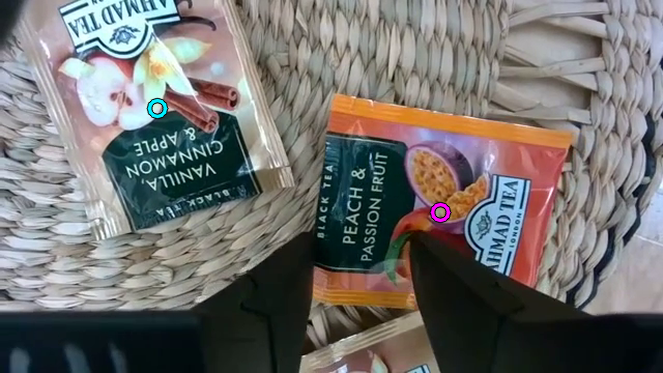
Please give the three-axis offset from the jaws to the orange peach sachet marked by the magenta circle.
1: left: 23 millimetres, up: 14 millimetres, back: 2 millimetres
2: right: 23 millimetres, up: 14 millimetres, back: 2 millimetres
2
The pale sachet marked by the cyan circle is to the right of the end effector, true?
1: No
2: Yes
1
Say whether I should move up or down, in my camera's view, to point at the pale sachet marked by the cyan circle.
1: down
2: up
2
